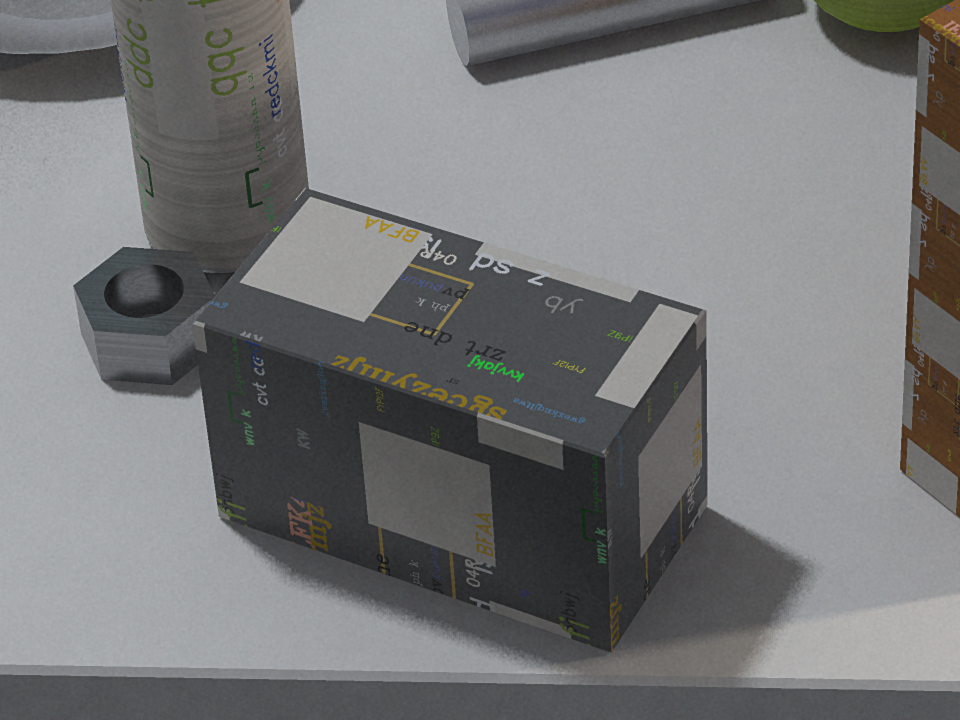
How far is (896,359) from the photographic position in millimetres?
1091

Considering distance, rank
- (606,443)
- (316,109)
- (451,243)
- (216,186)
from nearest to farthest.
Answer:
(606,443) < (451,243) < (216,186) < (316,109)

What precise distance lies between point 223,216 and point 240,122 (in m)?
0.036

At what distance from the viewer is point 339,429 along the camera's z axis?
3.287ft

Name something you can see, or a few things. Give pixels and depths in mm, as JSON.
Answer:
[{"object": "box", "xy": [457, 415], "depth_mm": 974}]

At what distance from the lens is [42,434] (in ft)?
3.558

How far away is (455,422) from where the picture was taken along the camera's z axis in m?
0.976

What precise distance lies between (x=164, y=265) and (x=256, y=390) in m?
0.111

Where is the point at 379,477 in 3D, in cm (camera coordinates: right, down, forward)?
(-2.8, 3.3, 100.7)

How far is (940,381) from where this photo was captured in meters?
1.015

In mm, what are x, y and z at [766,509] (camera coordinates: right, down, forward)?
(83, 43, 1047)

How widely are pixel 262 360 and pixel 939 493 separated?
7.91 inches

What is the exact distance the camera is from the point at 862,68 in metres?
1.194

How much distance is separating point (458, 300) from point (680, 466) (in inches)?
3.09

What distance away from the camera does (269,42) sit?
107.9cm

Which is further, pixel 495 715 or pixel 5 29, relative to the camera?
pixel 5 29

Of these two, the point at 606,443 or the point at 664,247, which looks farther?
the point at 664,247

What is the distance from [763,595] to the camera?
1.022m
